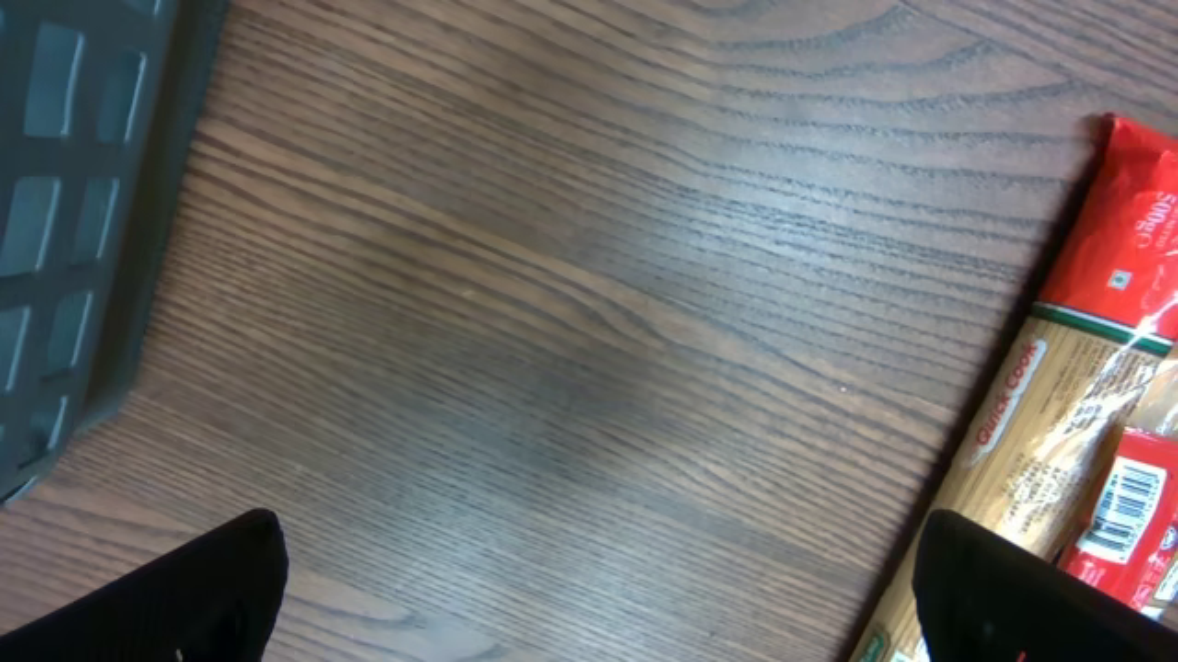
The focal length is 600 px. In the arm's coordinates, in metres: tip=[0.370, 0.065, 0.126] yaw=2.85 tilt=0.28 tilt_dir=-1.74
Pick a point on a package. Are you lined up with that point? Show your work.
Package: pixel (1094, 341)
Spot straight below the gripper: (601, 360)
Error right in the picture ≈ 0.164 m
Error up in the picture ≈ 0.015 m
Picture right, in the arm's axes = (cos(yaw), sin(yaw)) = (cos(2.85), sin(2.85)) = (-0.958, 0.287)
Picture up, in the arm's axes = (-sin(yaw), cos(yaw)) = (-0.287, -0.958)
Move = error right * picture right + error up * picture up = 0.164 * (-0.958, 0.287) + 0.015 * (-0.287, -0.958) = (-0.161, 0.033) m
Target = tip + move = (0.370, 0.065) + (-0.161, 0.033) = (0.209, 0.098) m
Distance to move = sqrt((-0.161)^2 + 0.033^2) = 0.164 m
Lined up (within 0.02 m)? 0.164 >= 0.02, so no
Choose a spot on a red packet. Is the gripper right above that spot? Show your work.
Red packet: pixel (1118, 558)
Spot straight below the gripper: (601, 360)
Error right in the picture ≈ 0.166 m
Error up in the picture ≈ -0.052 m
Picture right, in the arm's axes = (cos(yaw), sin(yaw)) = (cos(2.85), sin(2.85)) = (-0.958, 0.287)
Picture up, in the arm's axes = (-sin(yaw), cos(yaw)) = (-0.287, -0.958)
Move = error right * picture right + error up * picture up = 0.166 * (-0.958, 0.287) + (-0.052) * (-0.287, -0.958) = (-0.144, 0.097) m
Target = tip + move = (0.370, 0.065) + (-0.144, 0.097) = (0.226, 0.162) m
Distance to move = sqrt((-0.144)^2 + 0.097^2) = 0.174 m
Lined up (within 0.02 m)? 0.174 >= 0.02, so no
